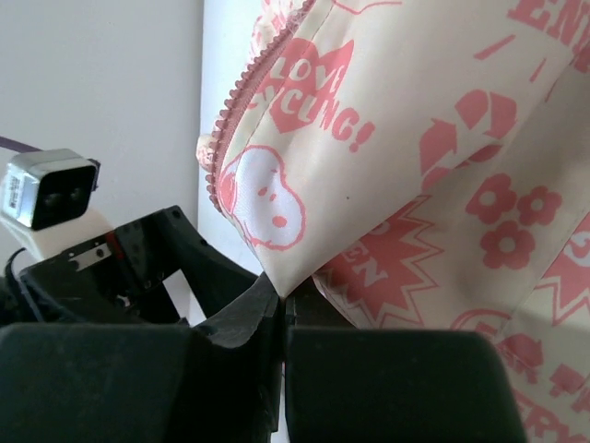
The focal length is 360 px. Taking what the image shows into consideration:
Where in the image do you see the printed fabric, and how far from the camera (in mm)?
(415,138), 117 mm

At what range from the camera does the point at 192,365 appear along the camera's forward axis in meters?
0.034

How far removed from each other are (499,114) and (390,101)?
0.038 m

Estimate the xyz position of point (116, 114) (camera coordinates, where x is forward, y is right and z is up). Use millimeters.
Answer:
(694, -361, 201)

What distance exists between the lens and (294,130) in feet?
0.434

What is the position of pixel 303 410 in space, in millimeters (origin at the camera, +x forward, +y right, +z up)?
(29, 0, -16)

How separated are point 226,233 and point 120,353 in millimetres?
563

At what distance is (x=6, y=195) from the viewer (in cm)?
21.1

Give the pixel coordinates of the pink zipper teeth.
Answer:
(244, 88)

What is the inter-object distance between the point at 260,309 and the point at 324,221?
0.113ft

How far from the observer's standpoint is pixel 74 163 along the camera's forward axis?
0.220 meters

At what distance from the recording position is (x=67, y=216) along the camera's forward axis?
0.225 metres

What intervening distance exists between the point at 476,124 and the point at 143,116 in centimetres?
72.4

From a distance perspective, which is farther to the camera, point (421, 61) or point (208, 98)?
point (208, 98)

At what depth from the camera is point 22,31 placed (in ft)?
2.034

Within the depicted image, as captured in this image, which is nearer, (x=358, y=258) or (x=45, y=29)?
(x=358, y=258)

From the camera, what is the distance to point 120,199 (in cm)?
70.6

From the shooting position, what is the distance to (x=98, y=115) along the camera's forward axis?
2.230ft

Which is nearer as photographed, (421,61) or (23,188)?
(421,61)
